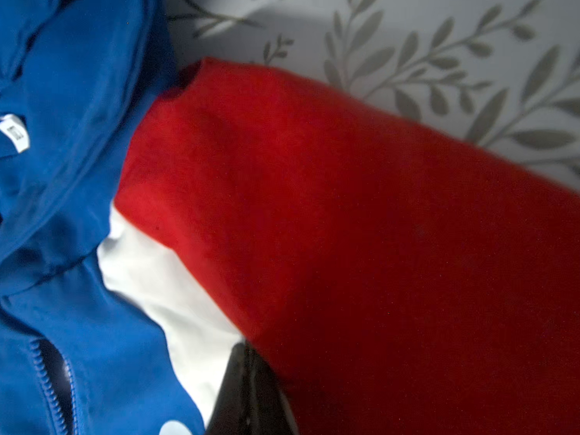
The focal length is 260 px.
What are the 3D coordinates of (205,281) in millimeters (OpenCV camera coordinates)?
(-28, 20, 82)

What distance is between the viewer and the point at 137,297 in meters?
0.093

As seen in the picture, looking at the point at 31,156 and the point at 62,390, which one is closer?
the point at 31,156

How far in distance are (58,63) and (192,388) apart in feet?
0.369

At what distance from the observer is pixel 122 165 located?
8.4 centimetres

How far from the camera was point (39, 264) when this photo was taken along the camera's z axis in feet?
0.275

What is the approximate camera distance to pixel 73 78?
2.66 inches

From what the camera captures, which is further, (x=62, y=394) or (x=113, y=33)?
(x=62, y=394)

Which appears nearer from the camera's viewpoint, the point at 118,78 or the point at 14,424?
the point at 118,78

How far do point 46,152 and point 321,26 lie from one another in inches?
3.58

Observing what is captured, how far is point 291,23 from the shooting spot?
73 millimetres

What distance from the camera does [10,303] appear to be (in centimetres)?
8.7

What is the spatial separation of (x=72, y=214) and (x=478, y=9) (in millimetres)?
128

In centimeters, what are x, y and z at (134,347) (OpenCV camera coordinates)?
(-6.3, 4.9, 9.9)

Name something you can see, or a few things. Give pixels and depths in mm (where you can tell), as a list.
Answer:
- jacket (374,224)
- zipper (51,385): 112 mm

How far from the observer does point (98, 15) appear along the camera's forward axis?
6.8 centimetres

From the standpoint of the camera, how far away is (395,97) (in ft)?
0.228
